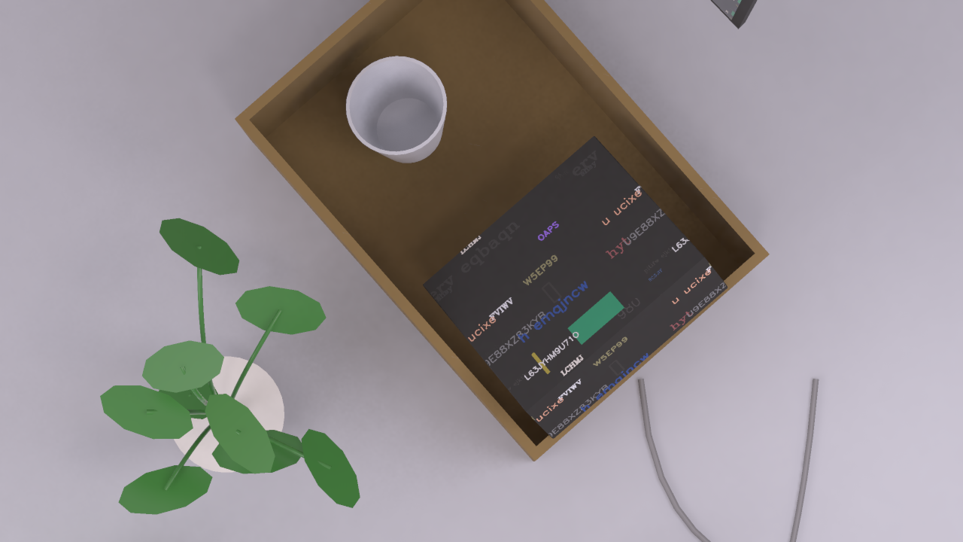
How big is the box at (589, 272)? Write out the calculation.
Physical size ≈ 19.2 cm
Edges: (486, 363), (661, 210)
Apparent size = √((661 − 486)² + (363 − 210)²) = 232 px
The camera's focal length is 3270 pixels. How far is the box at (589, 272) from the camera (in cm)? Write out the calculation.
Depth = focal length × physical size / apparent size = 3270 × 19.2 / 232 = 270.6 cm
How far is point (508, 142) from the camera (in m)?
2.90
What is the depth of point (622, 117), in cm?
281.0
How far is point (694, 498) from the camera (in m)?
2.88
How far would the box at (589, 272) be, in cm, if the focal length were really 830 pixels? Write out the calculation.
Depth = focal length × physical size / apparent size = 830 × 19.2 / 232 = 68.7 cm
